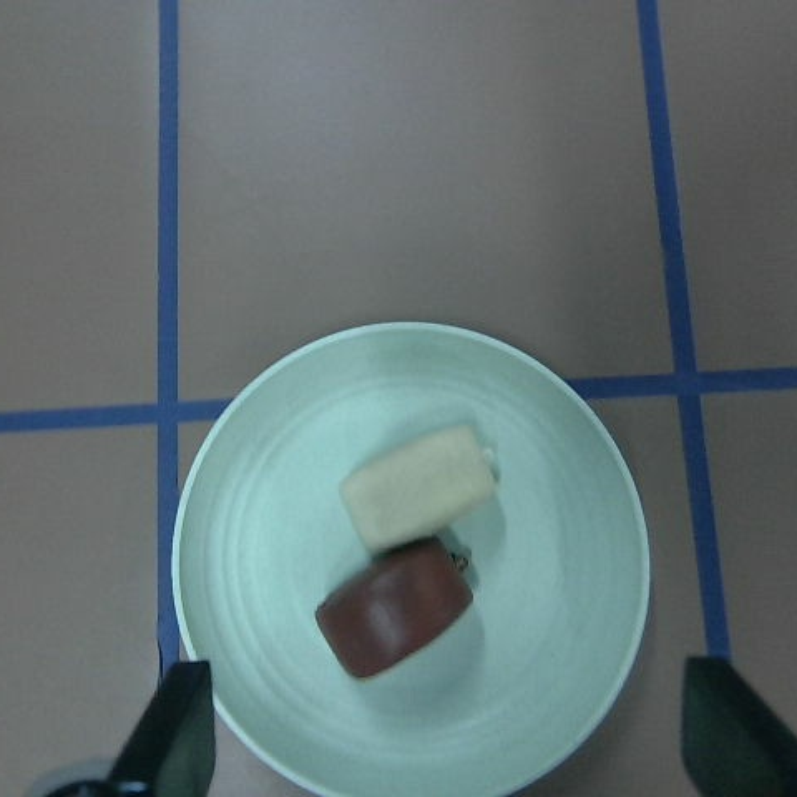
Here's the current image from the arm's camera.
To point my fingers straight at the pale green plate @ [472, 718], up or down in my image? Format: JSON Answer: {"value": "down"}
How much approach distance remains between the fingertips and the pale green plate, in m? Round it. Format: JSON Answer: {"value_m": 0.16}
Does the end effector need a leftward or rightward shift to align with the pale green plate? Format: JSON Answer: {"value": "right"}
